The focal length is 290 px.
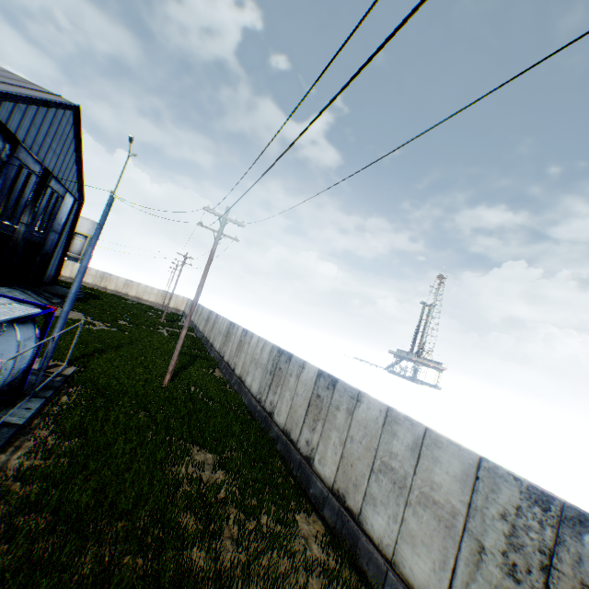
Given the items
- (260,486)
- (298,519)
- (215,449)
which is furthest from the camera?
(215,449)

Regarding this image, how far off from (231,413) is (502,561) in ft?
35.1

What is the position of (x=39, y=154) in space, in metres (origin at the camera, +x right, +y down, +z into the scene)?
(-20.03, -11.01, 23.09)

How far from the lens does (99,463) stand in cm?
742

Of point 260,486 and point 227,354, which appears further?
point 227,354

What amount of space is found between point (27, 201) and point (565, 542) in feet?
110

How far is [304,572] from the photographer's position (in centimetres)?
645

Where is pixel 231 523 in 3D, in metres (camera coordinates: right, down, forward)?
(-1.55, 5.61, 7.22)

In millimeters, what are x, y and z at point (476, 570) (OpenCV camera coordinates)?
(3076, 4665, 4984)

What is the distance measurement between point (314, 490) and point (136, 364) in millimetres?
12455

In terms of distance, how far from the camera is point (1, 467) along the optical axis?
6652 millimetres

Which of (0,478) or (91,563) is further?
(0,478)

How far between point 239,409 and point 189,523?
9045 millimetres

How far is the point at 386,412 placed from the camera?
7.66m

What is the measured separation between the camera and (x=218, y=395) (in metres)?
16.2

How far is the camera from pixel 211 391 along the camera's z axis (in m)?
16.3

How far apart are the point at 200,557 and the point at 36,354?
8072mm

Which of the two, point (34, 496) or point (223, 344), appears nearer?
point (34, 496)

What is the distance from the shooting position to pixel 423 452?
646 centimetres

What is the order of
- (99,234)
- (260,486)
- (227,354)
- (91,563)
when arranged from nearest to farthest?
(91,563) → (260,486) → (99,234) → (227,354)

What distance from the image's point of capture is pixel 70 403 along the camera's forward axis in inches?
392

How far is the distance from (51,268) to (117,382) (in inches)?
1222

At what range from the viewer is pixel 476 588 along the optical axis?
4.91 meters
